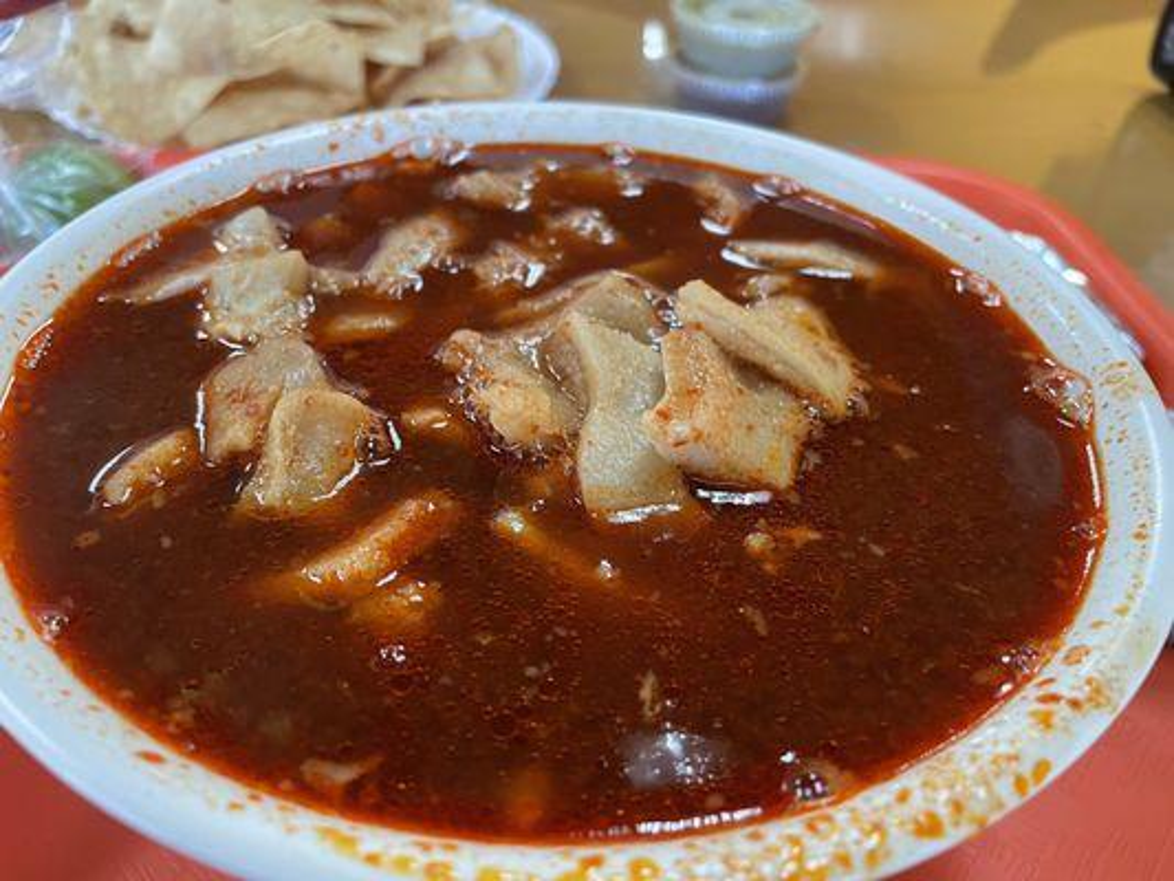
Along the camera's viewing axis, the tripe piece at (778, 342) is 35.3 centimeters out.
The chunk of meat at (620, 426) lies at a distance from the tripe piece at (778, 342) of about 4.0 centimeters.
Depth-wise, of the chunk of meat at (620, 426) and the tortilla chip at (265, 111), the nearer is the chunk of meat.
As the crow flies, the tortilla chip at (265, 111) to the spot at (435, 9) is 7.7 centimeters.
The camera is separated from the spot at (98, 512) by 32.5 centimeters.
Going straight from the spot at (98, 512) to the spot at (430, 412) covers 6.9 centimeters.
